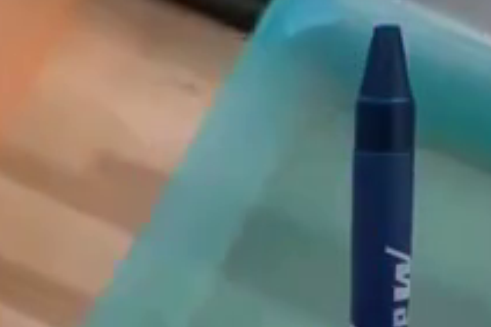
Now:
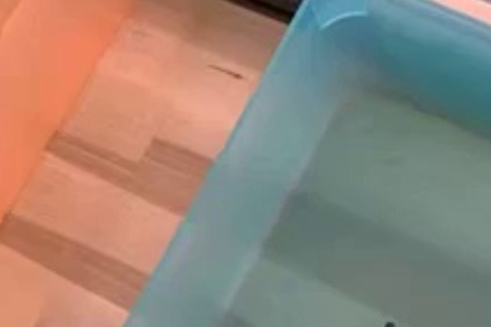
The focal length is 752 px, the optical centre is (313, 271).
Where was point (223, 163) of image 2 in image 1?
[180, 176]
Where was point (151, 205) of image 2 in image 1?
[97, 223]
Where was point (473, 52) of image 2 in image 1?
[444, 63]
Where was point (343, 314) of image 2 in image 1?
out of view
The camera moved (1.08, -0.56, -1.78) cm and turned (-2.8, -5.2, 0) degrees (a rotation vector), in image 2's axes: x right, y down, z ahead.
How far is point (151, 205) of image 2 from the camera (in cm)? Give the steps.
Match in image 1: (97, 223)
Lens distortion: small
Without the rotation = (97, 223) rotated by (2.8, 5.2, 0) degrees = (168, 187)
Shift in y = 187 - 205 = -18 px
Pixels from centre = 187 - 271 = -84 px
Depth = (focal length * move down - pixels from centre * move ahead) / shift = (752 * (-0.56) - (-84) * (-1.78)) / (-18) = (-421.12 - 149.52) / (-18) = -570.64 / (-18) = 31.7 cm
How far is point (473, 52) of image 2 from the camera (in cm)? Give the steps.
Match in image 1: (444, 63)
Lens distortion: small
Without the rotation = (444, 63) rotated by (2.8, 5.2, 0) degrees = (518, 18)
Shift in x = 518 - 473 = 45 px
Pixels from centre = 518 - 313 = 205 px
Depth = (focal length * move right - pixels from centre * move ahead) / shift = (752 * 1.08 - 205 * (-1.78)) / 45 = (812.16 - (-364.9)) / 45 = 1177.06 / 45 = 26.2 cm
